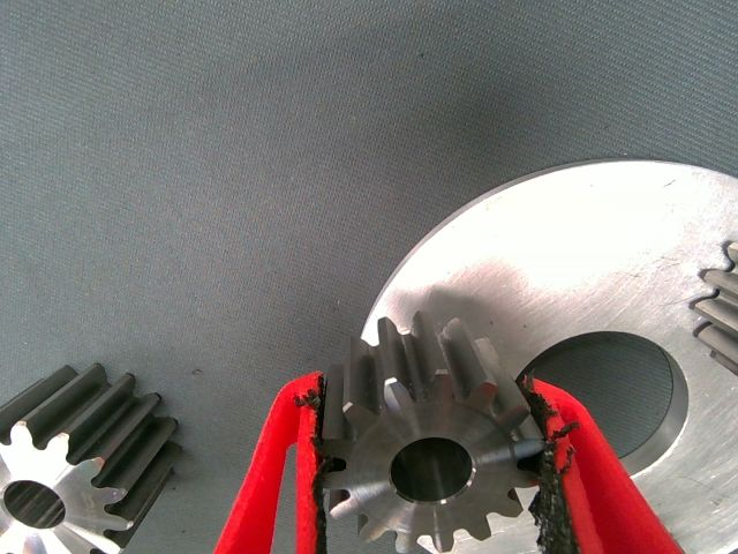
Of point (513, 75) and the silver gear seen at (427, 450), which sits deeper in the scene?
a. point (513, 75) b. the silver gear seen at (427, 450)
a
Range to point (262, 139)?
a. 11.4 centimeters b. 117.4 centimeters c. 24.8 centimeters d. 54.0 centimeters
a
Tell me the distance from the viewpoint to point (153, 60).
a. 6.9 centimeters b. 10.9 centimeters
b
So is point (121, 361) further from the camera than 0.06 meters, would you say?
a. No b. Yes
b
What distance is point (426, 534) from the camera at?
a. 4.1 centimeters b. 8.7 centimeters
b
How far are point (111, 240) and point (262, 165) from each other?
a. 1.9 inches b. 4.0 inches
a
